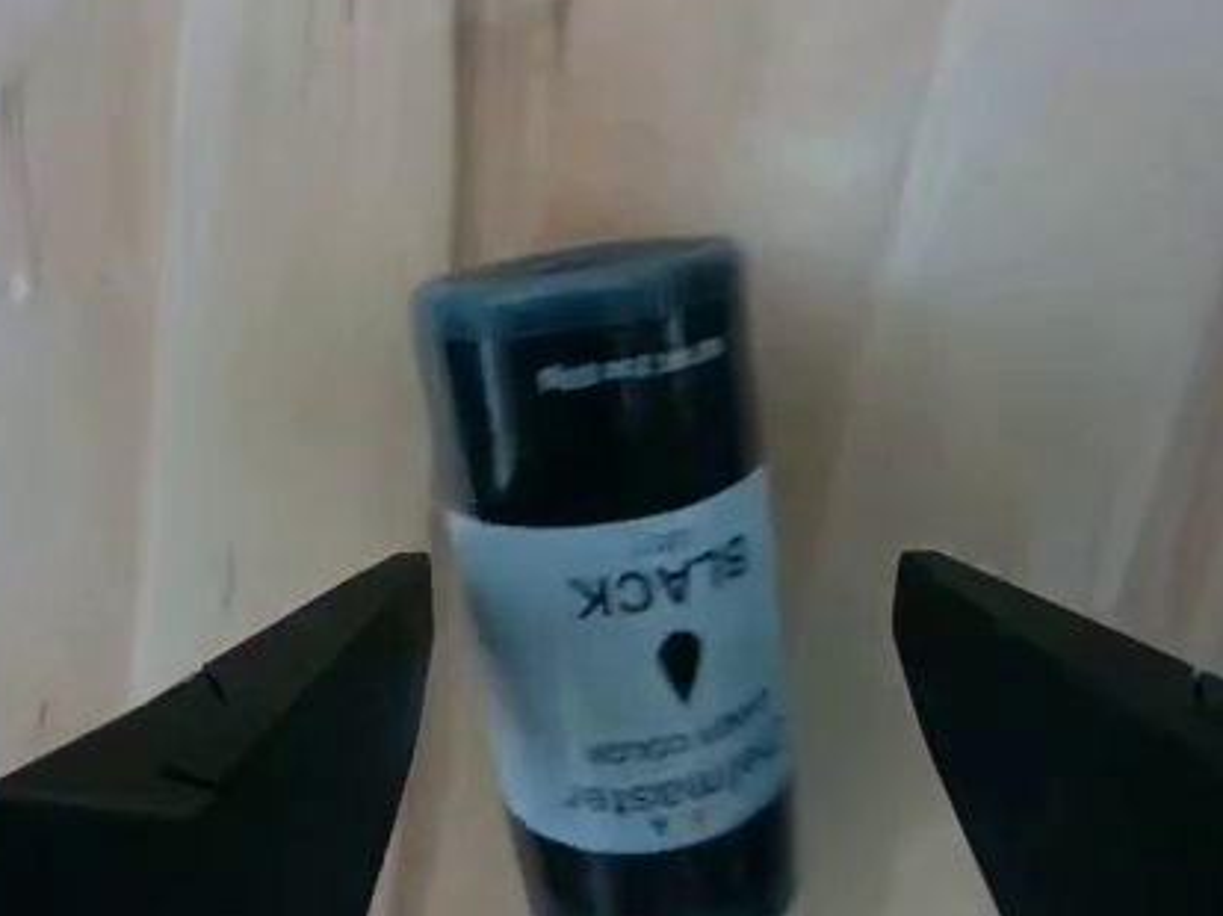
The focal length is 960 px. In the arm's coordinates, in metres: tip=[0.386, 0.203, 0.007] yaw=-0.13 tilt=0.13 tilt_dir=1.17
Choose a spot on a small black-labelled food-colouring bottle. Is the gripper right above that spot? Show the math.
Small black-labelled food-colouring bottle: pixel (621, 651)
Going straight down, the gripper lands at: (670, 586)
Gap right in the image: about -0.007 m
Gap up in the image: about -0.001 m
Image right, in the arm's axes = (cos(yaw), sin(yaw)) = (cos(-0.13), sin(-0.13)) = (0.992, -0.130)
Image up, in the arm's axes = (-sin(yaw), cos(yaw)) = (0.130, 0.992)
Move = gap right * image right + gap up * image up = -0.007 * (0.992, -0.130) + (-0.001) * (0.130, 0.992) = (-0.007, 0.000) m
Target = tip + move = (0.386, 0.203) + (-0.007, 0.000) = (0.379, 0.203) m
Length of the move = sqrt((-0.007)^2 + 0.000^2) = 0.007 m
Lined up (within 0.02 m)? 0.007 < 0.02, so yes
